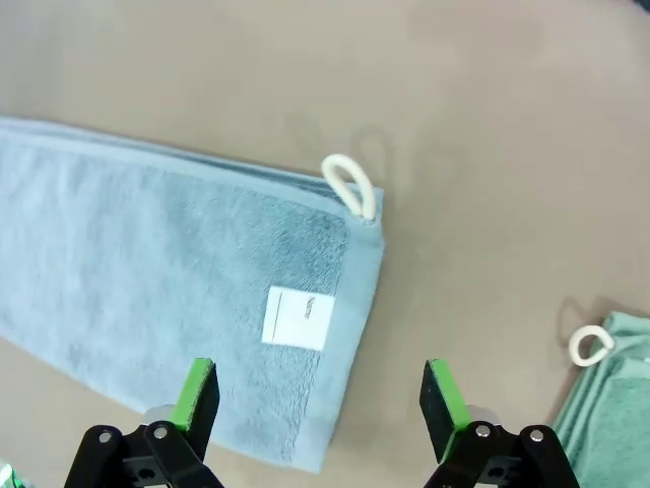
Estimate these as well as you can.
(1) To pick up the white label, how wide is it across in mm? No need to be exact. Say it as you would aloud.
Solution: thirty-five millimetres
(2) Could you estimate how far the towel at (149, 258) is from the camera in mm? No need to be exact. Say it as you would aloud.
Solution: one hundred ninety-eight millimetres
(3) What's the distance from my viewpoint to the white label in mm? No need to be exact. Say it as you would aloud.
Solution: one hundred ninety-six millimetres
